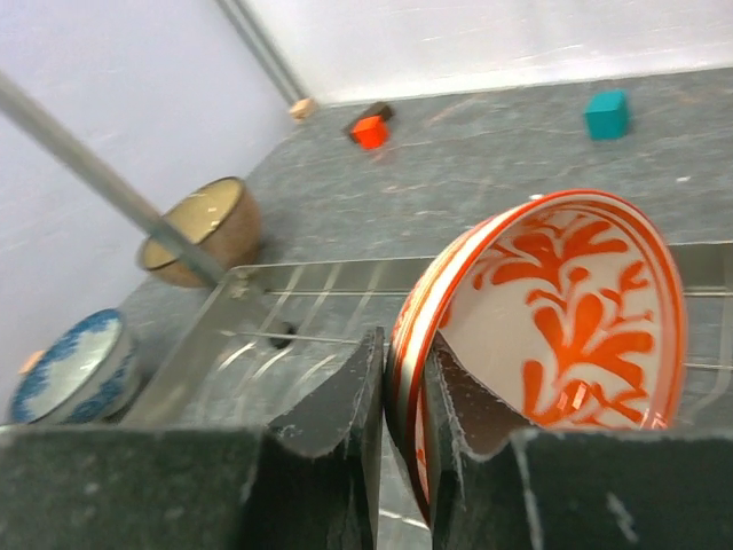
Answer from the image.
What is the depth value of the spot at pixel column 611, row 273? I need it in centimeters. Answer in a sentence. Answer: The range from the camera to the spot at pixel column 611, row 273 is 15.8 centimeters.
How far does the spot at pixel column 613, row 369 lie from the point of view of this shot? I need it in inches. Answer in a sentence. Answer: Measured from the camera, the spot at pixel column 613, row 369 is 6.5 inches away.
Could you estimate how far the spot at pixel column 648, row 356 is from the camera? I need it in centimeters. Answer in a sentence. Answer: The camera sees the spot at pixel column 648, row 356 at a depth of 16.2 centimeters.
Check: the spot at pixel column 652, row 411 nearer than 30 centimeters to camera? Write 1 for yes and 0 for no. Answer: 1
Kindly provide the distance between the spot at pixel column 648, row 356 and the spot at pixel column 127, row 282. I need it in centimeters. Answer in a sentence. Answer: The segment joining the spot at pixel column 648, row 356 and the spot at pixel column 127, row 282 has a length of 68.2 centimeters.
